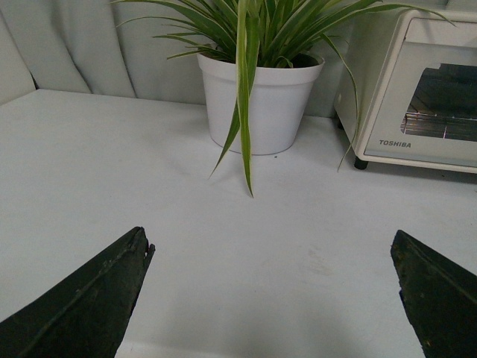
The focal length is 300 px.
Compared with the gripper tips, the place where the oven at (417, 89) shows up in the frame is higher.
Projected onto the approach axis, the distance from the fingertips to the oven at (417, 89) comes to 26.8cm.
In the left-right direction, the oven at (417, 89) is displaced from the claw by 19.7cm to the right.
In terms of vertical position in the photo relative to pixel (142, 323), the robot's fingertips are further up.
